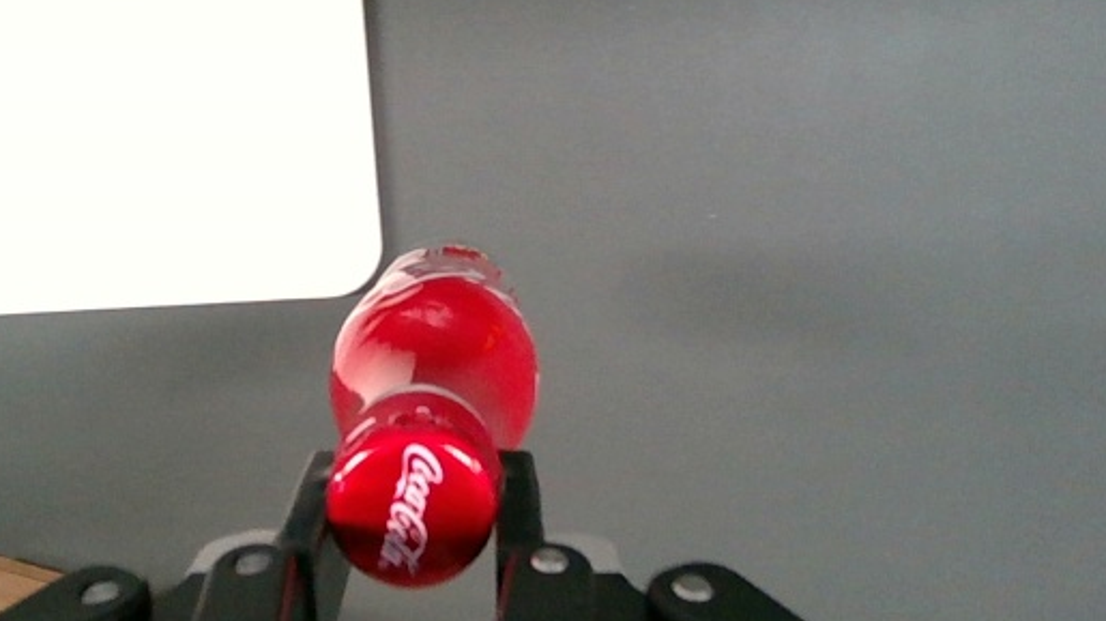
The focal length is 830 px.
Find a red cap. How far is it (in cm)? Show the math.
Pixel: (417, 469)
Edge pixels: (392, 583), (439, 392)
Apparent span = √((439 − 392)² + (583 − 392)²) = 197 px
Physical span ≈ 3.0 cm
Distance from the camera = focal length × physical span / apparent span = 830 × 3.0 / 197 = 12.6 cm
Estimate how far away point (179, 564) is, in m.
0.569
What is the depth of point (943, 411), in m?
0.541
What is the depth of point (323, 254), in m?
0.534
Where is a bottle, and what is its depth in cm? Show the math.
Pixel: (437, 364)
Edge pixels: (334, 412), (529, 419)
Apparent span = √((529 − 334)² + (419 − 412)²) = 195 px
Physical span ≈ 4.1 cm
Distance from the camera = focal length × physical span / apparent span = 830 × 4.1 / 195 = 17.5 cm
